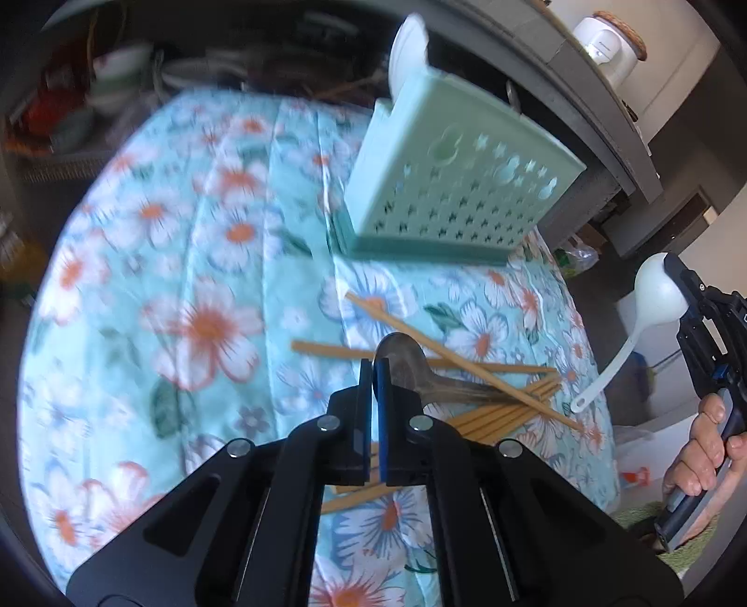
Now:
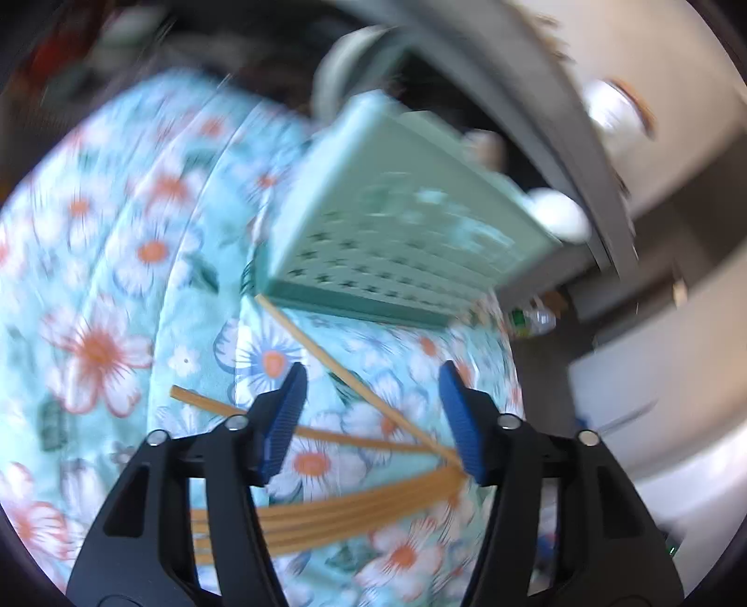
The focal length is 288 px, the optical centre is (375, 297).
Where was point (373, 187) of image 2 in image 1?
[436, 139]
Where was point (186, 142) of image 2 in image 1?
[234, 141]
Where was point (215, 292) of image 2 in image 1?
[309, 255]
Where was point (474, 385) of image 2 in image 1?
[541, 311]
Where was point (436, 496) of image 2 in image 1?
[530, 411]
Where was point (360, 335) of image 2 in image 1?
[440, 274]
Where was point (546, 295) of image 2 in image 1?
[583, 233]
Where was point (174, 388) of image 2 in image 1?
[293, 342]
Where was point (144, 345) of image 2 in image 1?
[253, 313]
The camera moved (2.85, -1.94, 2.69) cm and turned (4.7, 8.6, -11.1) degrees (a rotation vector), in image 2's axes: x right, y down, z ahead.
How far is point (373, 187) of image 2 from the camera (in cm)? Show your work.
Match in image 1: (436, 139)
Lens distortion: too large to triangulate
Depth by eye ≈ 12.6 cm
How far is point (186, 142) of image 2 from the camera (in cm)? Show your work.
Match in image 1: (234, 141)
Lens distortion: too large to triangulate
Depth by eye ≈ 17.6 cm
